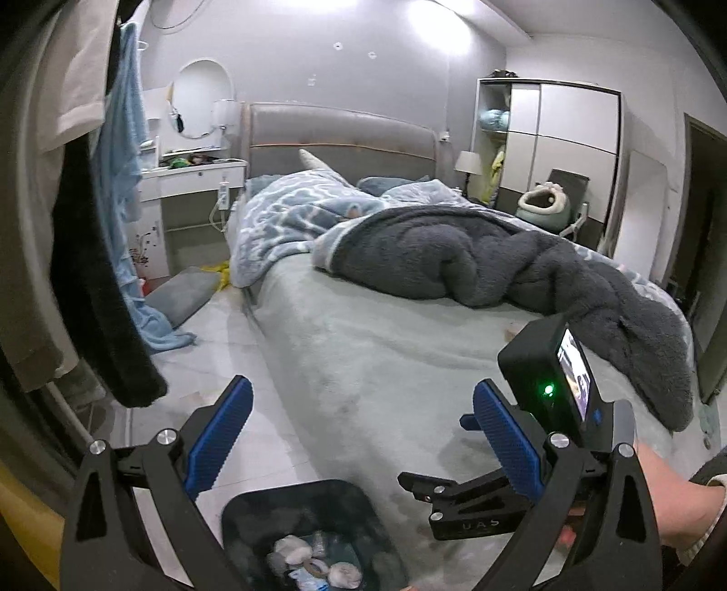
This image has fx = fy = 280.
measured depth of pixel column 429, row 318 (centimeters) ... 48.0
measured depth of pixel column 524, row 240 (centimeters) ... 51.6
measured depth of pixel column 435, row 225 (centimeters) ... 53.0
